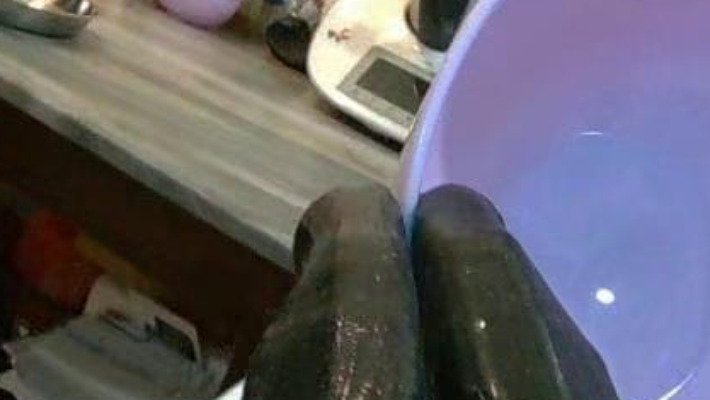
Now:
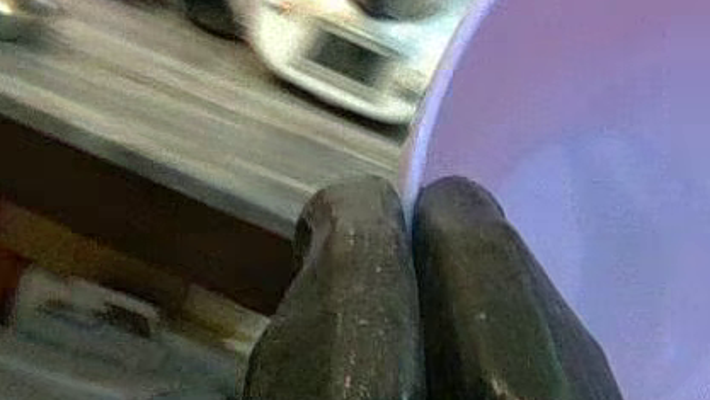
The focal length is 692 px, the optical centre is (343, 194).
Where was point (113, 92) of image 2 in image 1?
[106, 79]
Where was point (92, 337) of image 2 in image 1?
[137, 350]
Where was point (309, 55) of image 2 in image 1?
[359, 81]
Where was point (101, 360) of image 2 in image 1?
[137, 371]
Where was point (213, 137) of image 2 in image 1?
[190, 127]
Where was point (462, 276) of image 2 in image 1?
on the gripper
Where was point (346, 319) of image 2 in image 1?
on the gripper
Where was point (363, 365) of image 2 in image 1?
on the gripper
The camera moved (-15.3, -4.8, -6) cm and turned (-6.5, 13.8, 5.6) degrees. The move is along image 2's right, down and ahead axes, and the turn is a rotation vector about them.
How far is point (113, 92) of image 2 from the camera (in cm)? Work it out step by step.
Match in image 1: (106, 79)
Lens distortion: small
Corrected for the turn = (106, 79) rotated by (6.5, -13.8, -5.6) degrees = (-127, 12)
Shift in x = -127 − 113 = -240 px
Pixels from centre = -127 − 343 = -470 px
Depth = (focal length × move right − pixels from centre × move ahead) ÷ shift = (692 × (-15.3) − (-470) × (-6)) ÷ (-240) = (-10587.6 − 2820) ÷ (-240) = -13407.6 ÷ (-240) = 55.9 cm
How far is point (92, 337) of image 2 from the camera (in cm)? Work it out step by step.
Match in image 1: (137, 350)
Lens distortion: small
Corrected for the turn = (137, 350) rotated by (6.5, -13.8, -5.6) degrees = (-41, 310)
Shift in x = -41 − 92 = -133 px
Pixels from centre = -41 − 343 = -384 px
Depth = (focal length × move right − pixels from centre × move ahead) ÷ shift = (692 × (-15.3) − (-384) × (-6)) ÷ (-133) = (-10587.6 − 2304) ÷ (-133) = -12891.6 ÷ (-133) = 96.9 cm
